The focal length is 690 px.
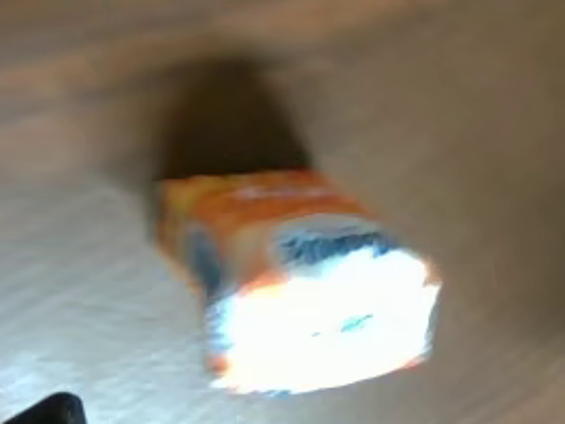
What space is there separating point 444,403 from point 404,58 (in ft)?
0.447

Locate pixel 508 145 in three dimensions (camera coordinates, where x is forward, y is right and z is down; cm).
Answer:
(25.9, 8.7, -2.5)

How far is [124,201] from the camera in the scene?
0.673 ft

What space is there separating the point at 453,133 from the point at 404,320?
0.099 metres

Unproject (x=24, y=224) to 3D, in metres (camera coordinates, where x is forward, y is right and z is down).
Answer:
(0.196, -0.069, 0.003)

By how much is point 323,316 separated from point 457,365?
0.129 metres

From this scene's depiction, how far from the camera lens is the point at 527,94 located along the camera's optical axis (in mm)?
258

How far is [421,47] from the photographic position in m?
0.235

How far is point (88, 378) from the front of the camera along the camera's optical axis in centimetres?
21.2

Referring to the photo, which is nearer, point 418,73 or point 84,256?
point 84,256

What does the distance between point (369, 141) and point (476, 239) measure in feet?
0.207

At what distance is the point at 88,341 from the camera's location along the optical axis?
0.687 ft

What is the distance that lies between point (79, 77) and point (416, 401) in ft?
0.554

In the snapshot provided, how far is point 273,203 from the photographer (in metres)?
0.181

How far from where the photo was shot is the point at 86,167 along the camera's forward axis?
7.83 inches

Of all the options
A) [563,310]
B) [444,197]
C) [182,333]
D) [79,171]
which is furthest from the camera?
[563,310]

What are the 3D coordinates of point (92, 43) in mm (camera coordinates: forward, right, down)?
(193, -51, -46)

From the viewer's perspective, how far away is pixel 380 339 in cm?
17.0

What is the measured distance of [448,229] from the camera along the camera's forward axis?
255 millimetres

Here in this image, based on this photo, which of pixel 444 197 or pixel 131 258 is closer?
pixel 131 258

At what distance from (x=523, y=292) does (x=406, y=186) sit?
3.05 inches

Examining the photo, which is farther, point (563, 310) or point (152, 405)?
point (563, 310)

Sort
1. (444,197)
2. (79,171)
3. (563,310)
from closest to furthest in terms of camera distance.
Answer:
1. (79,171)
2. (444,197)
3. (563,310)
